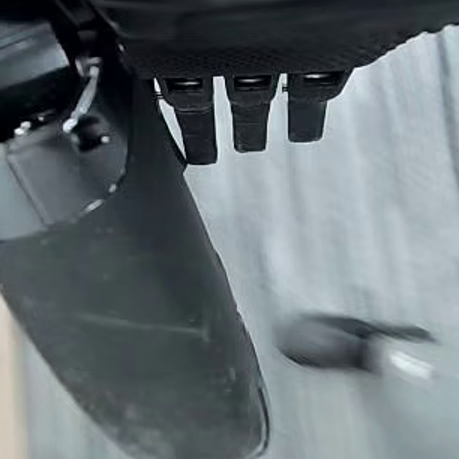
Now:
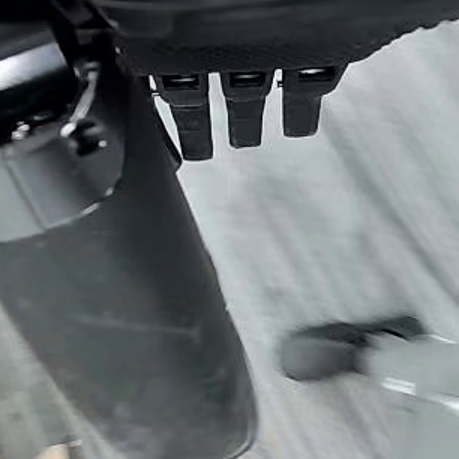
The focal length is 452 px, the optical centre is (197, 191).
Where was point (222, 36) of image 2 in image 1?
on the gripper
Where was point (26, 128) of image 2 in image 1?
on the gripper
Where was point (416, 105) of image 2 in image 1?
out of view
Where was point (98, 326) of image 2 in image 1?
on the gripper
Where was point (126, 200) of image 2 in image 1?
on the gripper
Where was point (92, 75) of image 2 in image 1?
on the gripper
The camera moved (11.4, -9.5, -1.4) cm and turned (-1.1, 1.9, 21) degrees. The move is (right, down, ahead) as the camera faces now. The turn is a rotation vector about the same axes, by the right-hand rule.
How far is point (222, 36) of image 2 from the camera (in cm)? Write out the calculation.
Match in image 1: it moves with the camera, so can't triangulate
Depth ≈ 5.9 cm
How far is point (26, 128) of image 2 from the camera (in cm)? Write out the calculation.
Match in image 1: it moves with the camera, so can't triangulate
Depth ≈ 6.3 cm
